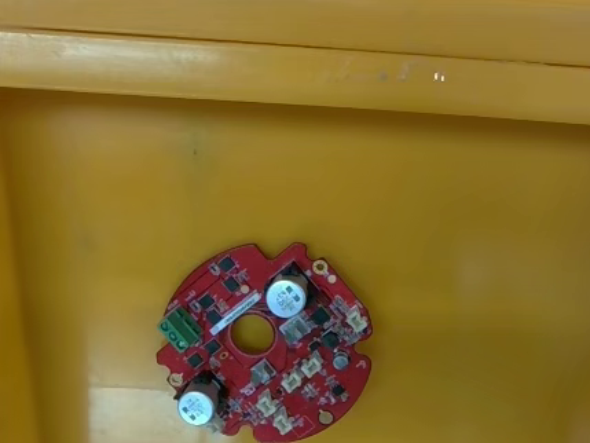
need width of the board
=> I'd estimate 8.3 centimetres.
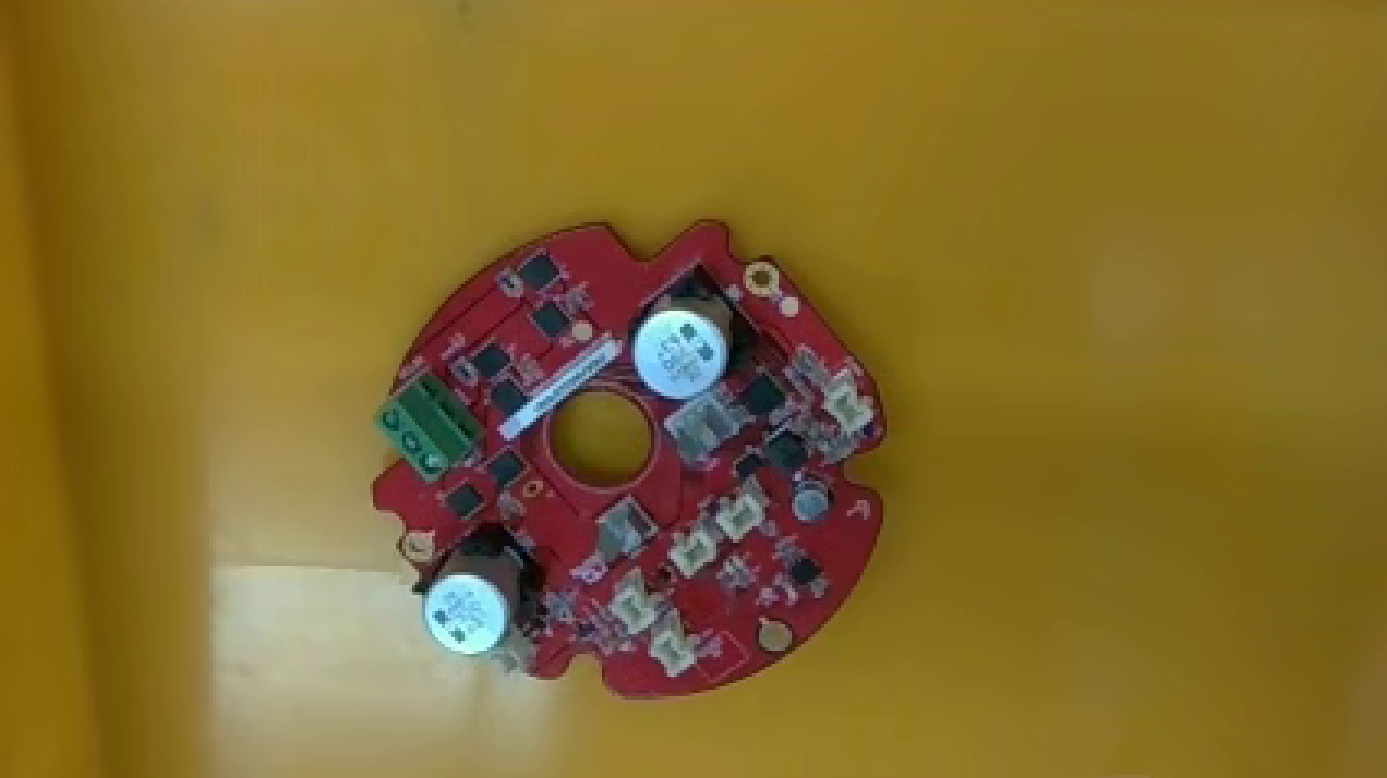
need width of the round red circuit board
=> I'd estimate 8.2 centimetres.
